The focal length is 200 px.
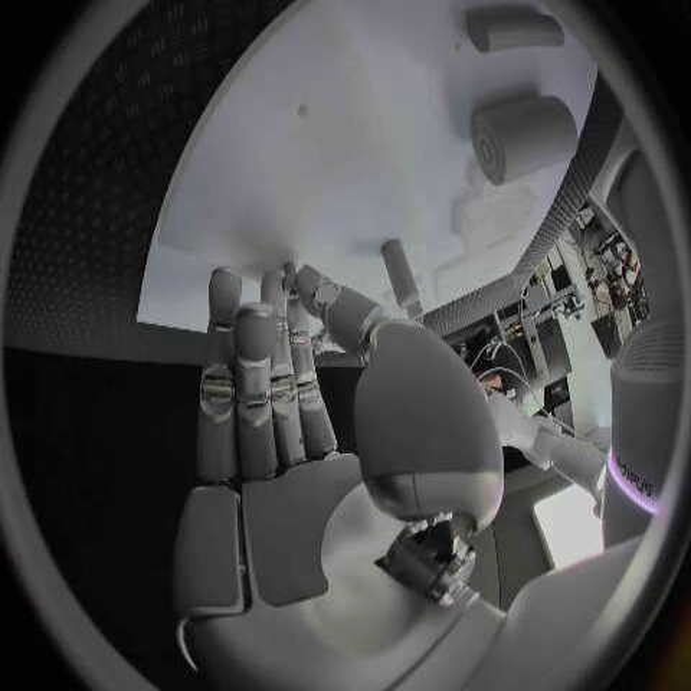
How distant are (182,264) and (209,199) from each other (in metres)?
0.047

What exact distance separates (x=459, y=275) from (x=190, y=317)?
12.61 inches

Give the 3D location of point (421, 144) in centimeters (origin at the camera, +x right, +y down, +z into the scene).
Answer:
(4.3, -8.6, 7.7)

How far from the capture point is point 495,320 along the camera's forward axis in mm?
1014

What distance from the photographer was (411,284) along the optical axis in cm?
12.1

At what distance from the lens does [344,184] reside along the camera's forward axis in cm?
9.3

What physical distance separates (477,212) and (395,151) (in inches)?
4.03

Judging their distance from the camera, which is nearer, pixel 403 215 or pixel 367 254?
pixel 403 215

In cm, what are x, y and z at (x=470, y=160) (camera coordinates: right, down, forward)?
(8.3, -9.4, 8.5)

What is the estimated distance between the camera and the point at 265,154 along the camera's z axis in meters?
0.064

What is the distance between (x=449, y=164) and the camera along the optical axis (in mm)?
89

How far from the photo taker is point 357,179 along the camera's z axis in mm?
92

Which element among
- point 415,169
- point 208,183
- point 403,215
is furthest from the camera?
point 403,215

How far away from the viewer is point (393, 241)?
0.132 m

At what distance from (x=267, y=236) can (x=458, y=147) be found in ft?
0.409

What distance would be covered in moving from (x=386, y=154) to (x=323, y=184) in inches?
1.44

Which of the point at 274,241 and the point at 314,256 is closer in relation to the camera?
the point at 274,241

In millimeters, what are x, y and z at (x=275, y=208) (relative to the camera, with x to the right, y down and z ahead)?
(-35, -59, 91)

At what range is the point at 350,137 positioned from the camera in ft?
0.227

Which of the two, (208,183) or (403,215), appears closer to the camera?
(208,183)

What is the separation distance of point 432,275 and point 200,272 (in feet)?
0.781

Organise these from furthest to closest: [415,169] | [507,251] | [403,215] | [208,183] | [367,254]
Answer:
[507,251] → [367,254] → [403,215] → [415,169] → [208,183]

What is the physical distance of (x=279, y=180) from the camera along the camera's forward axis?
77mm
